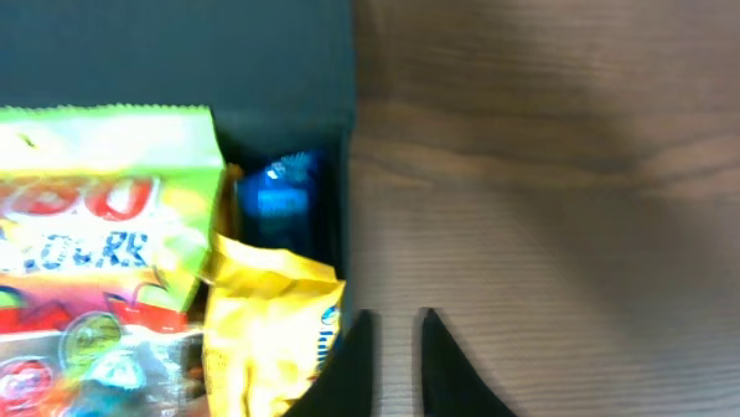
fingers closest to the box located at (227,40) or the yellow cracker packet: The yellow cracker packet
side offset from the fingertips to the gummy bag located at (112,169): Left by 103 mm
the gummy bag located at (112,169) camera distance: 146 mm
Image-frame vertical shift to point the fingers at the gummy bag located at (112,169): Up
